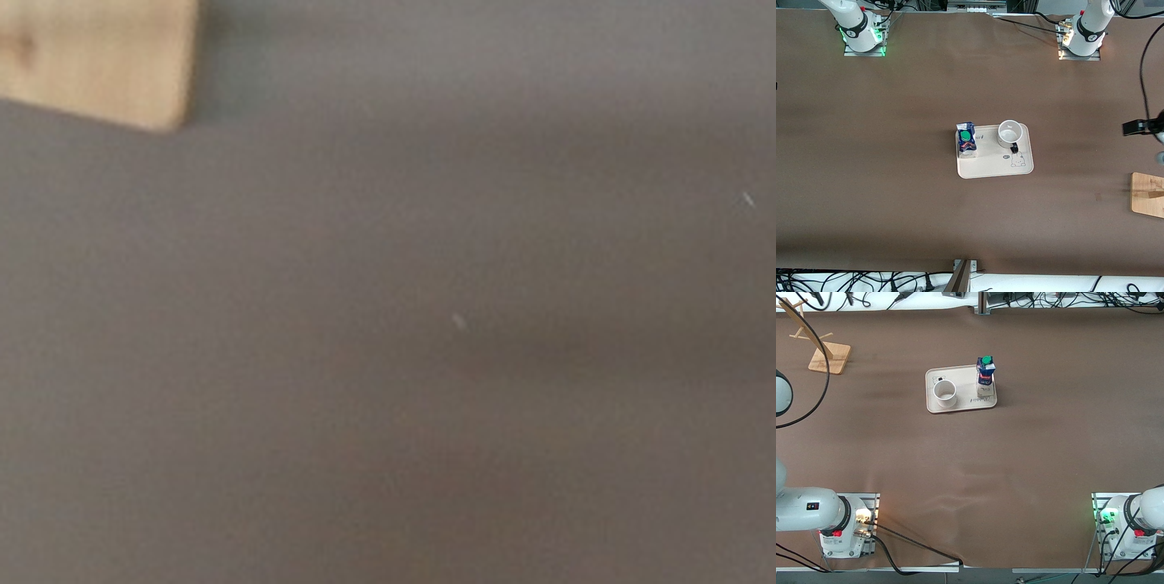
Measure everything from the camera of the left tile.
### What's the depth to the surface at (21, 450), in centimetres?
63.3cm

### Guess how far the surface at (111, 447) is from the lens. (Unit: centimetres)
62.2cm

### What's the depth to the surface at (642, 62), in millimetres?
511mm

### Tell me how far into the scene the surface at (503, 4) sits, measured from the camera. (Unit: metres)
0.517m

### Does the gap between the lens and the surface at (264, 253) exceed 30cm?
yes

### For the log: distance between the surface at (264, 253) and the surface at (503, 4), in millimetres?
169mm

